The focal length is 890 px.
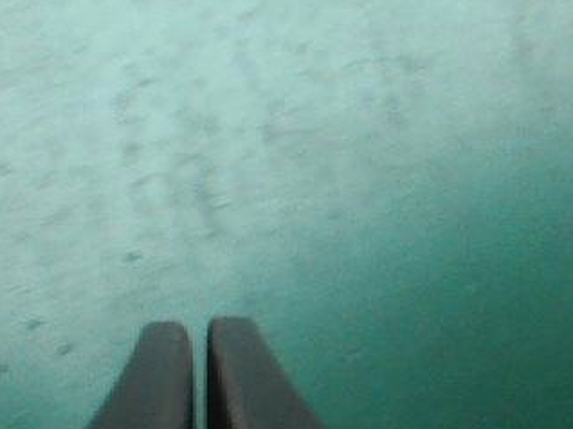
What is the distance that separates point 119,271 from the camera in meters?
0.23

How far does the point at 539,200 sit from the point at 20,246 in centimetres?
15.6

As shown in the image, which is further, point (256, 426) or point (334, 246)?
point (334, 246)

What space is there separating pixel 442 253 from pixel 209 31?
0.303 feet

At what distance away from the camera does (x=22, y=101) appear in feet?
0.74

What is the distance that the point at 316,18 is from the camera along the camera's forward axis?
263 mm

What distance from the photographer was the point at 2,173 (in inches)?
8.65

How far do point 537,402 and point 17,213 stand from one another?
154 mm

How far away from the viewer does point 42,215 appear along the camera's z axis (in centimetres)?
22.2

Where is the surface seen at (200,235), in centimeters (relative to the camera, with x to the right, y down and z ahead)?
(-2.3, 0.6, 23.8)

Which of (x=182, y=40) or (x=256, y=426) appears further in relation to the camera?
(x=182, y=40)

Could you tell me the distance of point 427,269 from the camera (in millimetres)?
262

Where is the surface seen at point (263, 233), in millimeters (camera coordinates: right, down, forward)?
(-6, 5, 245)

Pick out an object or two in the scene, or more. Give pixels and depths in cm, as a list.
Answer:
- teal-green cover (163,87): 24.1 cm

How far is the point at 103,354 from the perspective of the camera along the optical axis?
22.2 centimetres

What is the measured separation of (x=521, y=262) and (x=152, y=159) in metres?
0.11

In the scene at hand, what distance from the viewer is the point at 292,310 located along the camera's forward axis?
24.4 cm
